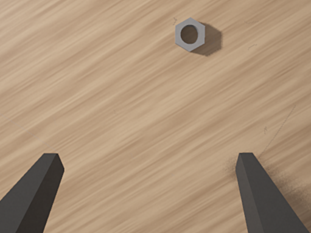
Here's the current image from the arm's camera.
How far would the fingers have to move in a straight line to touch the nut near (194,25)? Roughly is fine. Answer in a sentence. It measures 9 centimeters.
